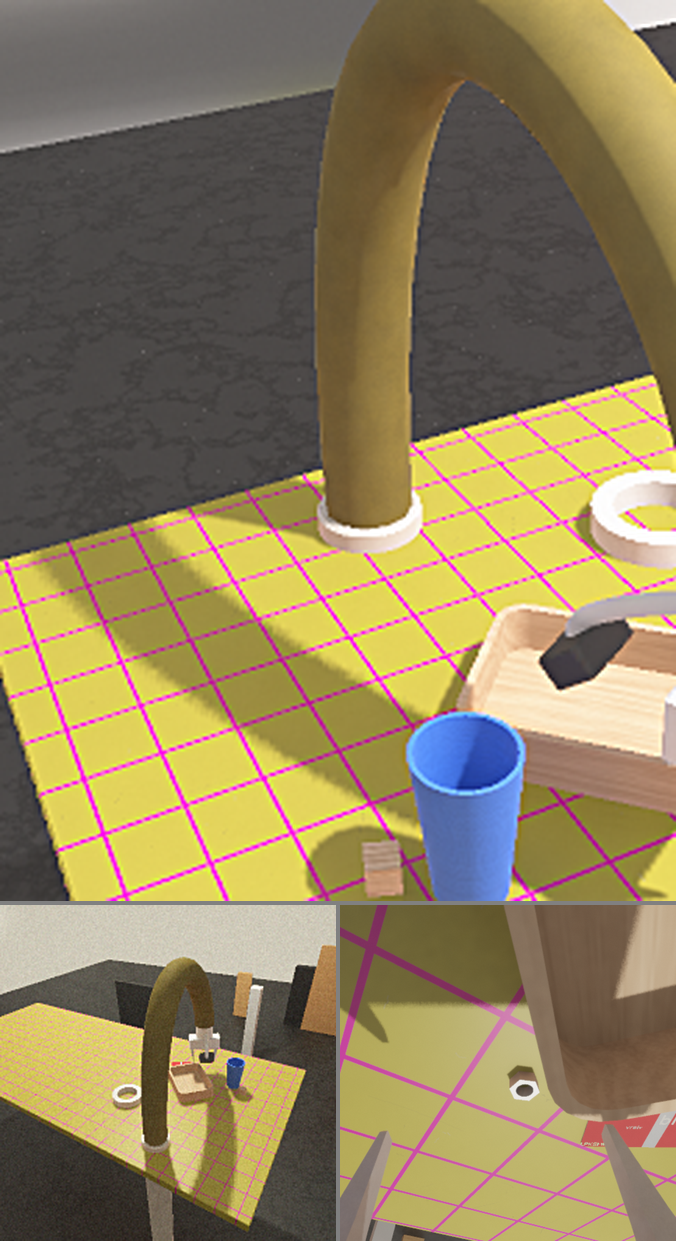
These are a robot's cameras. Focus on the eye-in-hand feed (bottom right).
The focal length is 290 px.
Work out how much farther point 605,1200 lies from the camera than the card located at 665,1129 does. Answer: Approximately 6 centimeters
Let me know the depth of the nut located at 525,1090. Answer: Approximately 15 centimeters
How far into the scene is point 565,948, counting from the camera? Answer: Approximately 10 centimeters
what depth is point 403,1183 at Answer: Approximately 21 centimeters
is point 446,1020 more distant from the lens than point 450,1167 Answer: No
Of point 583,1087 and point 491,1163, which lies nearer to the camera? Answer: Point 583,1087
